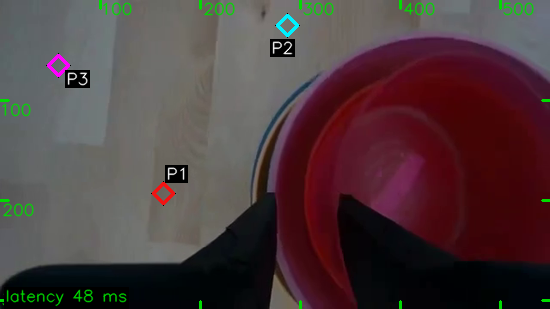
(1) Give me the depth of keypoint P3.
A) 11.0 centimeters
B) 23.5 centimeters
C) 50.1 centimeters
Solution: B
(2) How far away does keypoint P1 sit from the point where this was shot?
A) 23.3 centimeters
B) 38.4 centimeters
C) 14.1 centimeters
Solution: A
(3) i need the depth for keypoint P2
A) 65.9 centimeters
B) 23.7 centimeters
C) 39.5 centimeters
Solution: B
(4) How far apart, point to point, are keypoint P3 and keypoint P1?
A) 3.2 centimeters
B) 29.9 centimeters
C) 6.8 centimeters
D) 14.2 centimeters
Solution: D
